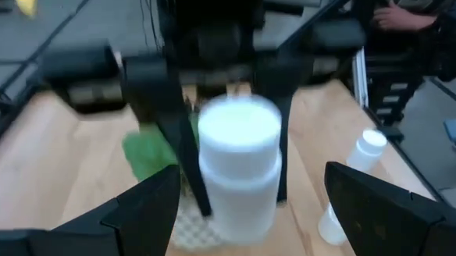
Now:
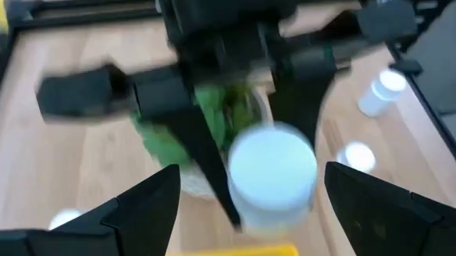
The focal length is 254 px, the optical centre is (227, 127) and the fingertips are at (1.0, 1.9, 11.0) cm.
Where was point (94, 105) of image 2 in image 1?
[89, 82]
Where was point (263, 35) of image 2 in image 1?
[238, 36]
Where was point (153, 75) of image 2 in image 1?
[141, 58]
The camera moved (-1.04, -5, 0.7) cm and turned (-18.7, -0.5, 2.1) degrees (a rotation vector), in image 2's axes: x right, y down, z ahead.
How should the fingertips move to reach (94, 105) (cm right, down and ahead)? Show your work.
Match in image 1: (89, 82)
Lens distortion: small
Corrected for the turn = (89, 82) rotated by (18.7, 0.5, -2.1) degrees = (72, -6)
Parallax in y = -6 - 105 = -111 px
Pixels from centre = -6 - 127 = -133 px
Depth = (focal length * move down - pixels from centre * move ahead) / parallax = (254 * (-5) - (-133) * 0.7) / (-111) = (-1270 - (-93.1)) / (-111) = -1176.9 / (-111) = 10.6 cm
Right of the camera = (x - centre x) * depth / focal length = (94 - 227) * 10.6 / 254 = -5.6 cm
Down from the camera = (y - centre y) * depth / focal length = (105 - 127) * 10.6 / 254 = -0.9 cm
Offset = (right, down, depth) - fingertips = (-5.6, -0.9, 10.6) - (1.0, 1.9, 11.0) = (-6.6, -2.8, -0.4) cm
Between the fingers? no
